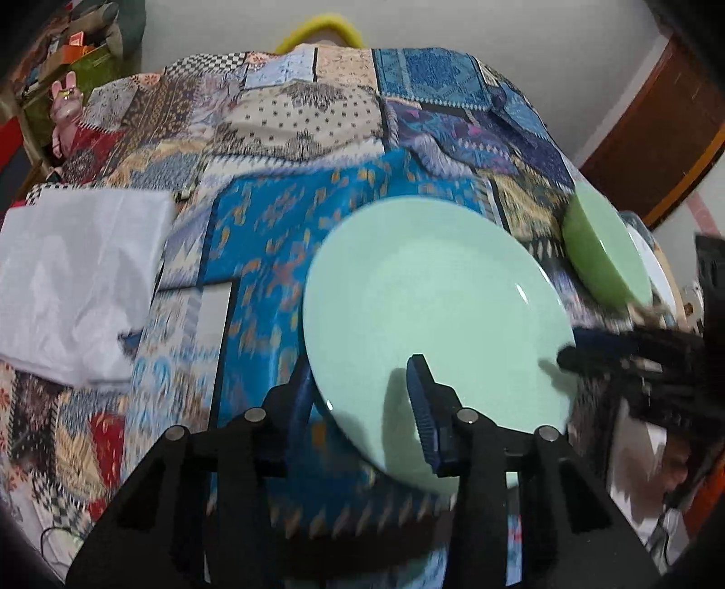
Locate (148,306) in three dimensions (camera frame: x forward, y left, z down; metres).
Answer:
(0.252, 0.249, 0.015)

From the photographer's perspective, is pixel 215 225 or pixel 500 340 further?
pixel 215 225

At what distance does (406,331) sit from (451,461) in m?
0.08

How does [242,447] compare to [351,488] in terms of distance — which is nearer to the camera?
[242,447]

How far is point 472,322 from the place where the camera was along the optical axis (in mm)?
158

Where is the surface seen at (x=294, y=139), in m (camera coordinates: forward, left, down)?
(0.319, 0.091, -0.201)

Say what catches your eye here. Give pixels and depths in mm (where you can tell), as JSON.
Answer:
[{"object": "white cloth", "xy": [77, 281]}, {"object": "patchwork tablecloth", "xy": [281, 218], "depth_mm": 179}, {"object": "white dish", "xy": [657, 267]}, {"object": "pale mint plate", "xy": [435, 308], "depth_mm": 155}]

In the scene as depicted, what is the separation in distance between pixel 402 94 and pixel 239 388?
577 mm

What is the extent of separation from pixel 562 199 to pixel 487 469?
12.11 inches

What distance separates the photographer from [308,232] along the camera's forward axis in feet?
0.50

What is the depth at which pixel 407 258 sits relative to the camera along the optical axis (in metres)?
0.16

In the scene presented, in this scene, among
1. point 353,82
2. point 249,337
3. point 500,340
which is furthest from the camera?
point 353,82

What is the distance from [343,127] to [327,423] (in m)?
0.37

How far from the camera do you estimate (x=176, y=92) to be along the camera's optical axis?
1.396 feet

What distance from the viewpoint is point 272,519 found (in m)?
0.08

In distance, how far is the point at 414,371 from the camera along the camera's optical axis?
109 millimetres

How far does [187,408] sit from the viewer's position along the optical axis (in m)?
0.13

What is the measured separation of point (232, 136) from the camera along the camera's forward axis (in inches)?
11.23
